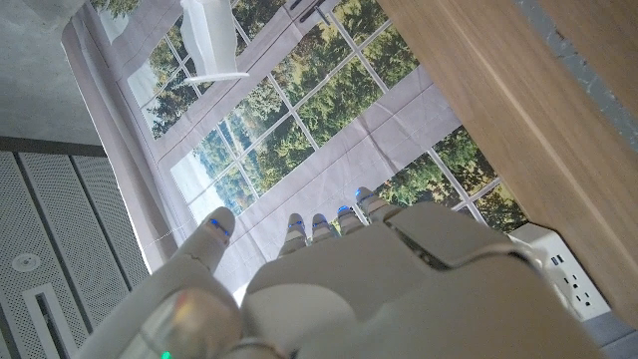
> Camera-to-point column 57, row 162 range?
about 46.6 inches
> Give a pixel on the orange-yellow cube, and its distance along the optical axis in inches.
orange-yellow cube not found
> Quick one: depth of point column 307, row 33?
about 21.6 inches
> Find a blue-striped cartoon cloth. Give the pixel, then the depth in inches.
no blue-striped cartoon cloth visible
> Do you see a white power strip anywhere? (yes/no)
yes
